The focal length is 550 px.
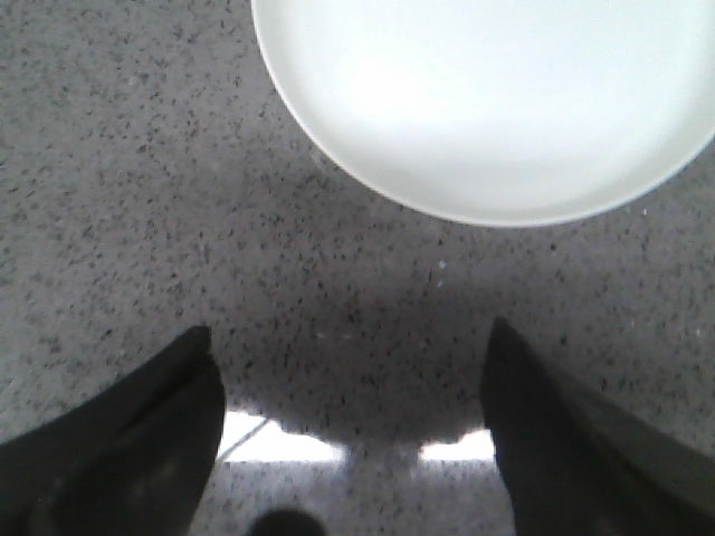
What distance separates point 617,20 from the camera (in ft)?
0.710

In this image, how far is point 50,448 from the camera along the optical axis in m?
0.069

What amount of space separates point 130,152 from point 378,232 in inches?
4.06

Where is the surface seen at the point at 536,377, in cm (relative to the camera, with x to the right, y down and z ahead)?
(3.0, 2.3, 9.3)

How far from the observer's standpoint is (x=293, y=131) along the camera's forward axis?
0.712ft

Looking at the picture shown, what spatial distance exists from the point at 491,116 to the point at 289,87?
0.078 m

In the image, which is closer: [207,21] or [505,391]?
[505,391]

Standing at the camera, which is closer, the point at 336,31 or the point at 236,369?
the point at 236,369

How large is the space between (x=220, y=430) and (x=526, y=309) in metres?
0.130

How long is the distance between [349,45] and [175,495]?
18.1 cm

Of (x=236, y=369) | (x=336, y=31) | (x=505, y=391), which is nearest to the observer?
(x=505, y=391)

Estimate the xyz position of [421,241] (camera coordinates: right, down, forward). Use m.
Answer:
(0.024, -0.001, 0.206)

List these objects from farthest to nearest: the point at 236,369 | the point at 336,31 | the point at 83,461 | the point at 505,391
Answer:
the point at 336,31 → the point at 236,369 → the point at 505,391 → the point at 83,461

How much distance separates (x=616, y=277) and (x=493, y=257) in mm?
44

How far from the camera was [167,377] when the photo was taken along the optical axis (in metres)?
0.090

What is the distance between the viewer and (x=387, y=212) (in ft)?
0.687

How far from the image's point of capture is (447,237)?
20.6cm

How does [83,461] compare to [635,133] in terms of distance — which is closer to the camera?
[83,461]

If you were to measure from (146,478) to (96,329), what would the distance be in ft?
0.472

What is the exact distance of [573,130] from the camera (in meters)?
0.210

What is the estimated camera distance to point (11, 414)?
20.2 centimetres

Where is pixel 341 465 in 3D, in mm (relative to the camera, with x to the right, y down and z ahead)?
(-6, 78, 194)

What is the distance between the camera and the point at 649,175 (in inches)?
7.54
